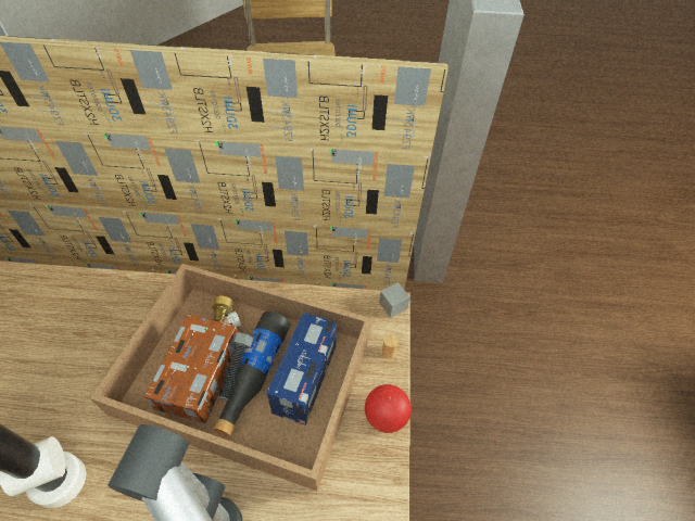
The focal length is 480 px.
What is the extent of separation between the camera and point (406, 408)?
2.677ft

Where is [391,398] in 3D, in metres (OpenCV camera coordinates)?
(0.074, 0.233, 0.813)

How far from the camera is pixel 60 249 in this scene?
127.8 centimetres

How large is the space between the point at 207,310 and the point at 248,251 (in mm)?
260

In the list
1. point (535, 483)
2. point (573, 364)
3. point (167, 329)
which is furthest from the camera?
point (573, 364)

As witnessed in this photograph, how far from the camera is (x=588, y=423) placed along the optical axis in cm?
175.1

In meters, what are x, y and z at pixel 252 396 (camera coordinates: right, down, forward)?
(-0.168, 0.240, 0.852)

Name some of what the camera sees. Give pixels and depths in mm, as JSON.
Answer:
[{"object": "bolt", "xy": [222, 307], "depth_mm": 942}, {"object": "bottle", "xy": [253, 368], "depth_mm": 857}, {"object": "cube", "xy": [394, 300], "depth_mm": 973}]

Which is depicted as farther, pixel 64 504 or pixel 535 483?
pixel 535 483

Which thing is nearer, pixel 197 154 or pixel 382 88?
pixel 382 88

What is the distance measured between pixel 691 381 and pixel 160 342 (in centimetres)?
194.6

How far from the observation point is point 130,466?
0.465 m

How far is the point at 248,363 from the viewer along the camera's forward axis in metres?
0.861

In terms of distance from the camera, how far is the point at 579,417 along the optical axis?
1766 millimetres

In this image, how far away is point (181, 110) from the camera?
35.42 inches

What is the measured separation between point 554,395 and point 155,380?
4.987 ft

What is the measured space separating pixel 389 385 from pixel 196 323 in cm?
36.4

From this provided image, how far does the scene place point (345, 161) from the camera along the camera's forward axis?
96.4cm
